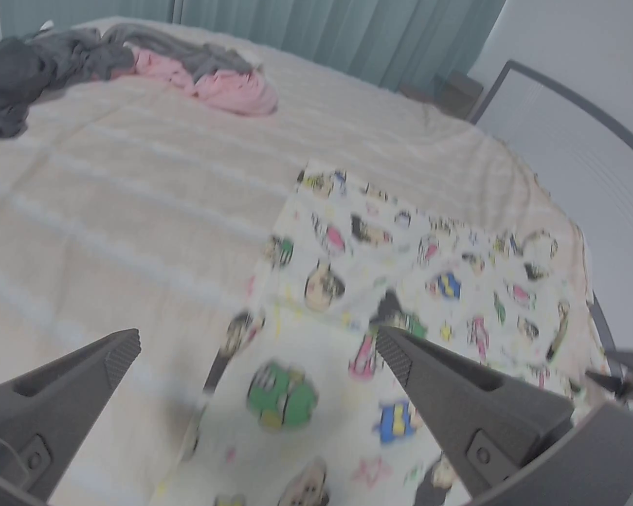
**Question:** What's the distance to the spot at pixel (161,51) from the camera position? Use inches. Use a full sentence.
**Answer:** The z-distance from the camera to the spot at pixel (161,51) is 13.4 inches.

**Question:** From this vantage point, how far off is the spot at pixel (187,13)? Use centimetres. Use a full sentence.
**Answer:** Measured from the camera, the spot at pixel (187,13) is 83.1 centimetres away.

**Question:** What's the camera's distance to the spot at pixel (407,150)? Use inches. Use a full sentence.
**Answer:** The z-distance from the camera to the spot at pixel (407,150) is 22.3 inches.

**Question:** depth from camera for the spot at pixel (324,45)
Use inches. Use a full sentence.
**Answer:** In camera coordinates, the spot at pixel (324,45) has a depth of 43.3 inches.

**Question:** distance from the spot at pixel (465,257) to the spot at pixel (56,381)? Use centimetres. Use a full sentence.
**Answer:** The estimated distance from the spot at pixel (56,381) to the spot at pixel (465,257) is 43.1 centimetres.

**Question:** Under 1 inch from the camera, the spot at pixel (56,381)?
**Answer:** no

